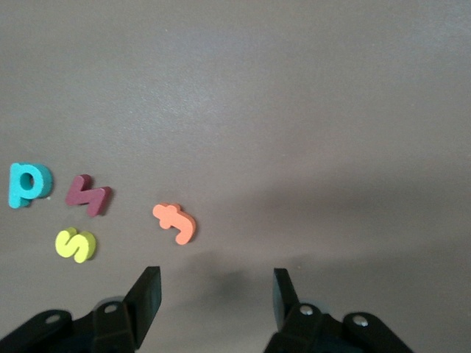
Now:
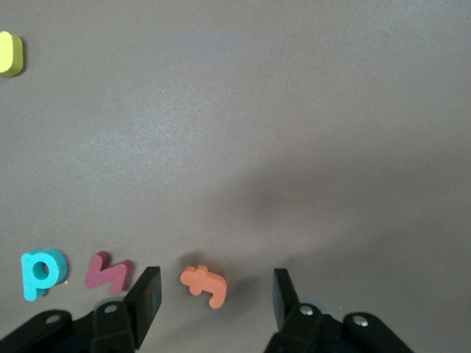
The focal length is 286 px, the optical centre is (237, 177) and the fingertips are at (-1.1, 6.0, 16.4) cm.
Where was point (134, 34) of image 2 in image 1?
out of view
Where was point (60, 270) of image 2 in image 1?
[45, 184]
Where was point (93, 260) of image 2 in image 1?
[75, 180]
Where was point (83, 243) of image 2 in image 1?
[69, 163]
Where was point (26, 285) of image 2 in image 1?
[12, 193]
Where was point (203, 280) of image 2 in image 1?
[173, 216]
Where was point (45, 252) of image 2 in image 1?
[33, 165]
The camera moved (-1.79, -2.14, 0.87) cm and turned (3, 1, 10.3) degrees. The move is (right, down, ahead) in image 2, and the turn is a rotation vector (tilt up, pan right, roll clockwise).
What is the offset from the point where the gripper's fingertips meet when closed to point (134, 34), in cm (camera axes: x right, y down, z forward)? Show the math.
Match in image 1: out of view, so can't triangulate
Depth ~ 17.7 cm
Right of the camera ~ -6.5 cm
Down from the camera ~ -9.0 cm
From the fingertips = (right, down, depth) - fingertips = (-6.5, -9.0, 17.7) - (-1.1, 6.0, 16.4) = (-5.4, -15.0, 1.3) cm
Is that point where the fingertips would close? no
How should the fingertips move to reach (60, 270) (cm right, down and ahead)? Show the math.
Match in image 1: (45, 184)
Lens distortion: small
With the camera's turn undone = (45, 184) rotated by (-3, -1, -10.3) degrees = (42, 234)
Parallax in y = 234 - 270 = -36 px
Pixels from centre = 234 - 177 = 57 px
Depth = (focal length * move down - pixels from centre * move ahead) / parallax = (286 * (-2.14) - 57 * 0.87) / (-36) = (-612.04 - 49.59) / (-36) = -661.63 / (-36) = 18.4 cm
Right of the camera = (x - centre x) * depth / focal length = (60 - 237) * 18.4 / 286 = -11.4 cm
Down from the camera = (y - centre y) * depth / focal length = (270 - 177) * 18.4 / 286 = 6.0 cm
From the fingertips = (right, down, depth) - fingertips = (-11.4, 6.0, 18.4) - (-1.1, 6.0, 16.4) = (-10.3, 0.0, 2.0) cm
Is that point where the fingertips would close? no
